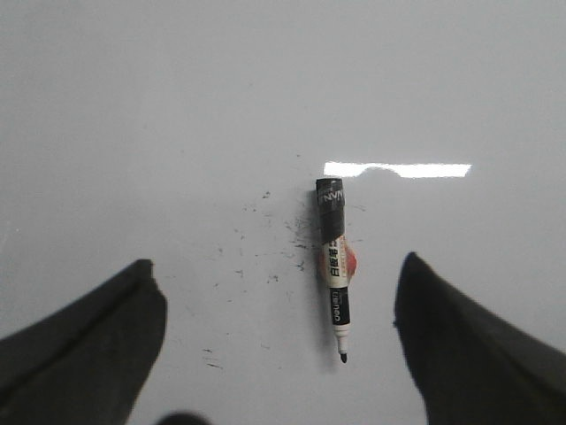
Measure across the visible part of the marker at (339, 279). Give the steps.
Real size: about 13.9 cm
Edges: (332, 179), (346, 361)
Size in the image = sqrt((346 - 332)^2 + (361 - 179)^2) = 183 px
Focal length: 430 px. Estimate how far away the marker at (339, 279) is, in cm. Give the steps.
Depth = focal length * real size / size in the image = 430 * 13.9 / 183 = 32.7 cm
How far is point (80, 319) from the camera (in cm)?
8.2
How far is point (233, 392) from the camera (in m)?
0.360
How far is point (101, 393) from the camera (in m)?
0.085
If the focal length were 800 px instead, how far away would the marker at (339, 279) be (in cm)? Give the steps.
Depth = focal length * real size / size in the image = 800 * 13.9 / 183 = 60.8 cm
